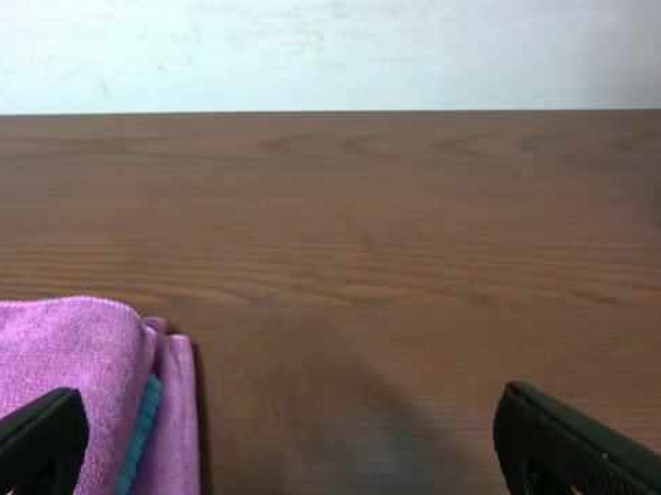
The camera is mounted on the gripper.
Q: After going 13 cm forward, am I still short of the purple cloth at pixel (36, 345)? (yes/no)
A: No
Q: can u tell if the purple cloth at pixel (36, 345) is left or right of gripper
A: Left
